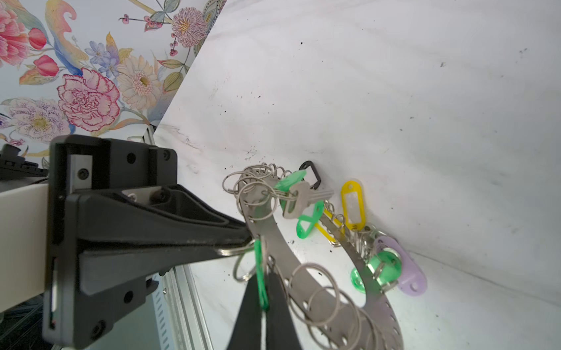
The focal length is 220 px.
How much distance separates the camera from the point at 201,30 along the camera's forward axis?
0.558 meters

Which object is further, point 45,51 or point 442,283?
point 45,51

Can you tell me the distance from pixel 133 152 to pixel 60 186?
3.9 cm

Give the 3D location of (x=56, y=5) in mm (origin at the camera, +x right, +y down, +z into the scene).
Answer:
(-453, -323, 392)

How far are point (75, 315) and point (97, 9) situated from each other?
1.955 ft

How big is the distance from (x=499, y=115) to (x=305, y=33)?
0.252 metres

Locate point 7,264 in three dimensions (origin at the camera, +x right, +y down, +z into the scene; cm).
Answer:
(-11.9, 3.7, 8.9)

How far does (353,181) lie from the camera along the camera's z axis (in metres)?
0.247

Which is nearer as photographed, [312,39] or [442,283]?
[442,283]

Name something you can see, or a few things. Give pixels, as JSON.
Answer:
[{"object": "keyring", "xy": [272, 229]}]

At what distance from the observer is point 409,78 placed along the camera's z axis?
0.234 m

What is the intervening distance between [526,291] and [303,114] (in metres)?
0.242

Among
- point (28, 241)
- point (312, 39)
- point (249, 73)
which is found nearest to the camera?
point (28, 241)

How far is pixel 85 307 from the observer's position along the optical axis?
0.104 meters

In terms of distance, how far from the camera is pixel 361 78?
26.4 cm

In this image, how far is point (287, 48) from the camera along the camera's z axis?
34.7 centimetres

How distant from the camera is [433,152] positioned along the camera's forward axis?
0.693ft

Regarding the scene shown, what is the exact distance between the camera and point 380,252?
21.4 cm
